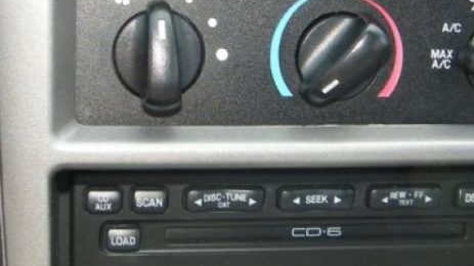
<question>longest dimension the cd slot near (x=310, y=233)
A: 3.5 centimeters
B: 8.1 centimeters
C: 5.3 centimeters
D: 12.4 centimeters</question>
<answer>D</answer>
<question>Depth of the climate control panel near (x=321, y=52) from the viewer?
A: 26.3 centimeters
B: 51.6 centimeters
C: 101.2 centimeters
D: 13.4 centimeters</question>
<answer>B</answer>
